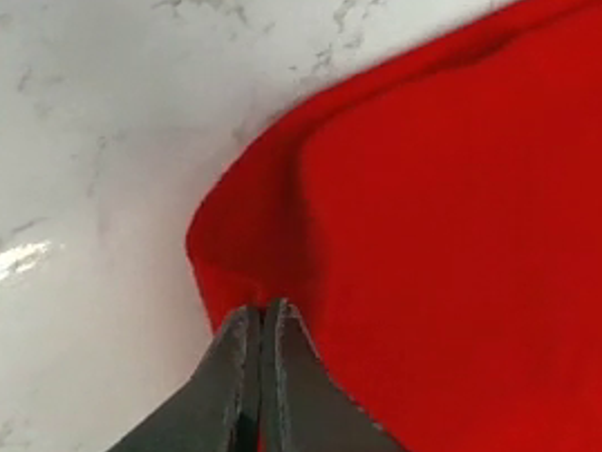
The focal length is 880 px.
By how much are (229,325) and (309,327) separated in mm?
85

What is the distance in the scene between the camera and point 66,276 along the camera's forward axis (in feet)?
0.600

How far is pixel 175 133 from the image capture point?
18.2 centimetres

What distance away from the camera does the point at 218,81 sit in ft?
0.597

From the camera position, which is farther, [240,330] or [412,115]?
[412,115]

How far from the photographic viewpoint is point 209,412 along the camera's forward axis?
0.315 ft

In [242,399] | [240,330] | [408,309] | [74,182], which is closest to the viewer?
[242,399]

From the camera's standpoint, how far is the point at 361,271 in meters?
0.216

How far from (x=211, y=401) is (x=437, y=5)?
0.413ft

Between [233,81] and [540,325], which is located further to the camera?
[540,325]

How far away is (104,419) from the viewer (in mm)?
198

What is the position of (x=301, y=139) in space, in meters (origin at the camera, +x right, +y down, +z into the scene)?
(0.000, -0.019, 0.195)

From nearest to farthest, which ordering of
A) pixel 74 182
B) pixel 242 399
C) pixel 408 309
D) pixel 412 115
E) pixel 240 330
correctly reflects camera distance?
pixel 242 399 → pixel 240 330 → pixel 74 182 → pixel 412 115 → pixel 408 309

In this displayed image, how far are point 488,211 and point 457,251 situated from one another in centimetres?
1.3

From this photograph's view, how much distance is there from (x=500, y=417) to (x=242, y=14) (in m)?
0.141

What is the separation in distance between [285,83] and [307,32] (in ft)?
0.039

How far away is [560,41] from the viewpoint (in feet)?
0.697

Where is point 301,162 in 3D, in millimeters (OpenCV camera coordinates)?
(0, -14, 196)

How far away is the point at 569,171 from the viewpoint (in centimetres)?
23.0

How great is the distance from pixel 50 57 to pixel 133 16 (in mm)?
18

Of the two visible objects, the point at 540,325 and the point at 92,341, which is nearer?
the point at 92,341

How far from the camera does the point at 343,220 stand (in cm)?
20.8

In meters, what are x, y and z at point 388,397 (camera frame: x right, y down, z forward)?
(0.023, 0.046, 0.235)
